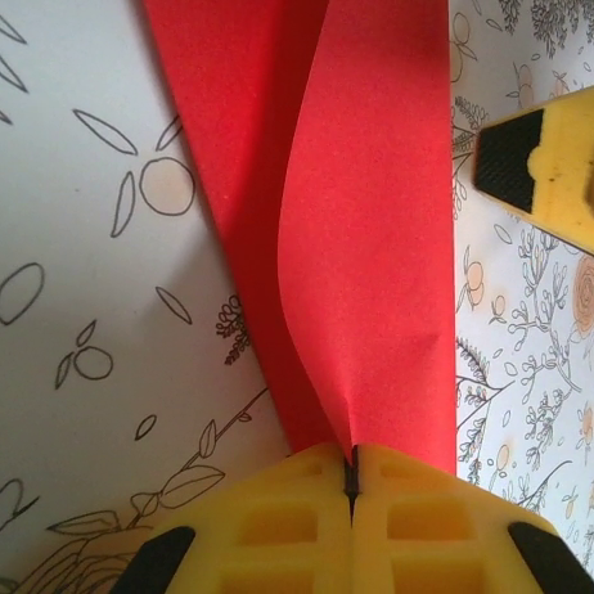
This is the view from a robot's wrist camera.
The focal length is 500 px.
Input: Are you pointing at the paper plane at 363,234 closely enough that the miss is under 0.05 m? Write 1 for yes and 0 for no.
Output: 1
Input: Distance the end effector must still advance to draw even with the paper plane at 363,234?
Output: Around 0.028 m
